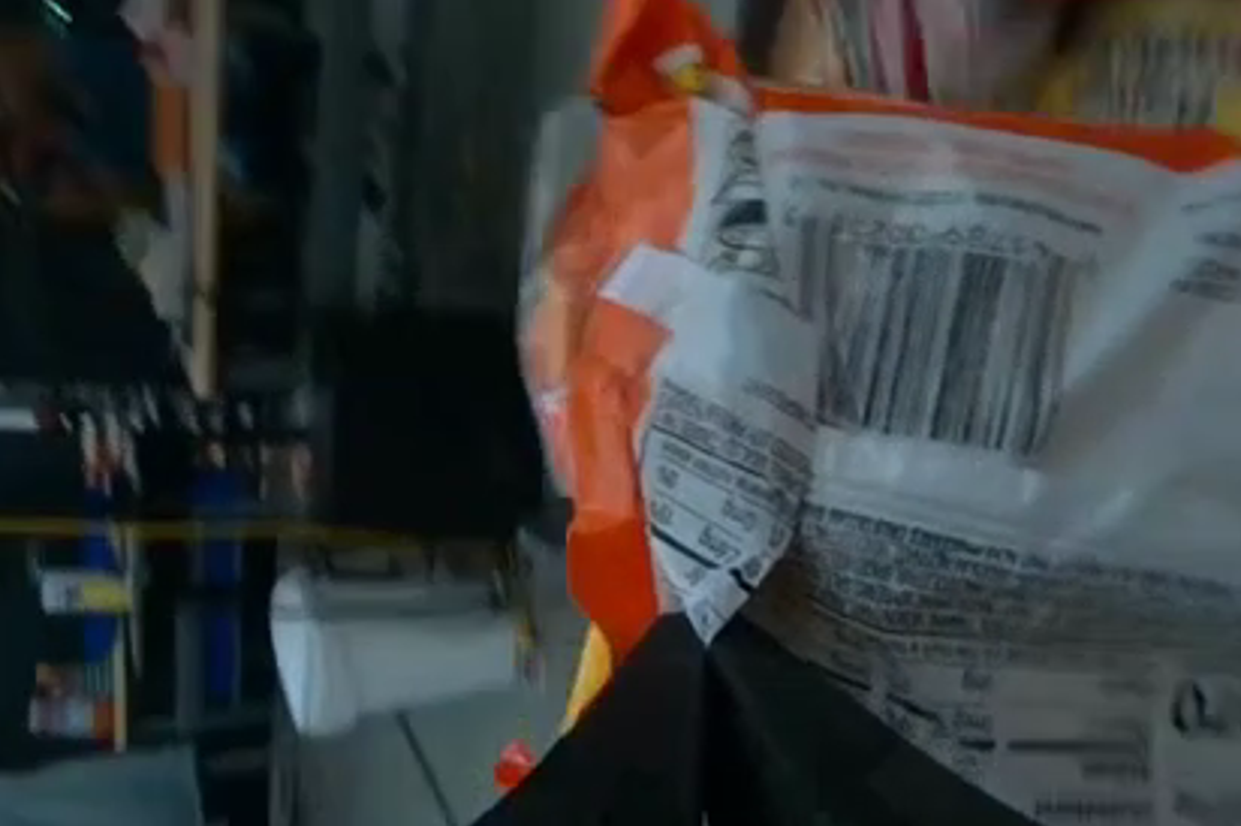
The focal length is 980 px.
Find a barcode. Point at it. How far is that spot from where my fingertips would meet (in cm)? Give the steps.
Where the fingertips would meet: pixel (712, 665), depth ≈ 11.0 cm
Barcode: pixel (938, 305), depth ≈ 10.4 cm
Ahead = object depth - fingertip depth = 10.4 - 11.0 = -0.6 cm
Right of the fingertips ≈ 2.4 cm
Down from the fingertips ≈ -3.9 cm
Total distance = sqrt(ahead^2 + right^2 + down^2) = sqrt((-0.6)^2 + 2.4^2 + (-3.9)^2) = 4.6 cm
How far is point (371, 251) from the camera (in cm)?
294.5
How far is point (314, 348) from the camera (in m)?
2.163
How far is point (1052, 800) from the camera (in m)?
0.108
